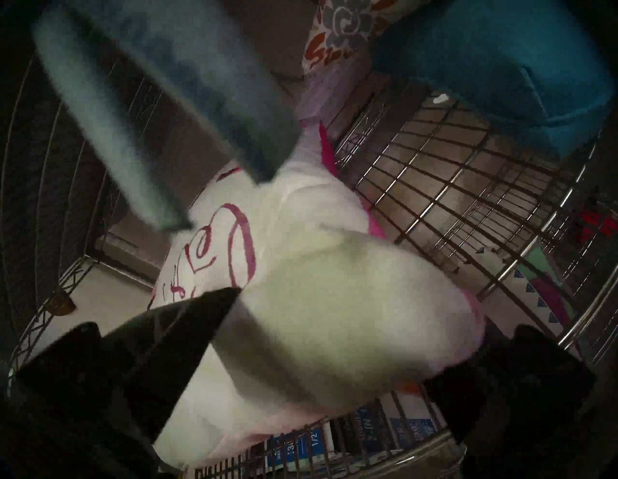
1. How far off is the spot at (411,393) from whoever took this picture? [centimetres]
36.1 cm
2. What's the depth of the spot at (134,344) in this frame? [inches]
2.5 in
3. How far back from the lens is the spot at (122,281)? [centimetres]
62.3 cm
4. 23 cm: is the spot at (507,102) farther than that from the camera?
no
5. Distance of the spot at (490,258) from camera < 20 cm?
no
